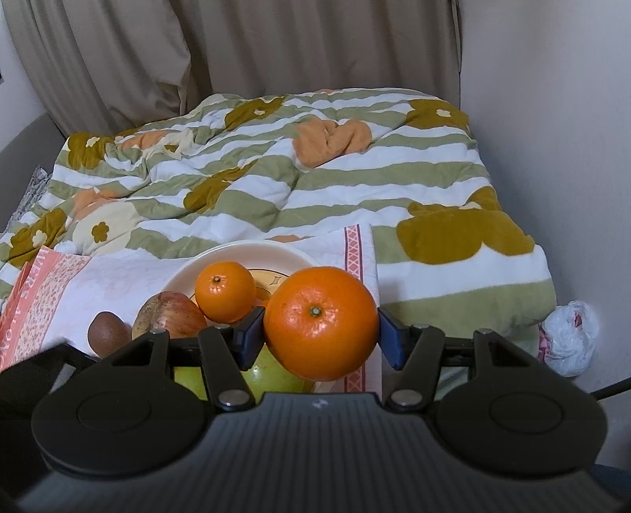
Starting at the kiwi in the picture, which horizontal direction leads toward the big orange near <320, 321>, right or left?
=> Right
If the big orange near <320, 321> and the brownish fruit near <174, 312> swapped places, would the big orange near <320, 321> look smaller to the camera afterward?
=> Yes
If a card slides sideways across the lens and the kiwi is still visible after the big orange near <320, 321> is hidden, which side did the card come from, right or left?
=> Right
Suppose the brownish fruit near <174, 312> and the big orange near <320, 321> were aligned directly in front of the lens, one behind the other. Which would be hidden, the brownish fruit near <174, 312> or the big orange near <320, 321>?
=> The brownish fruit
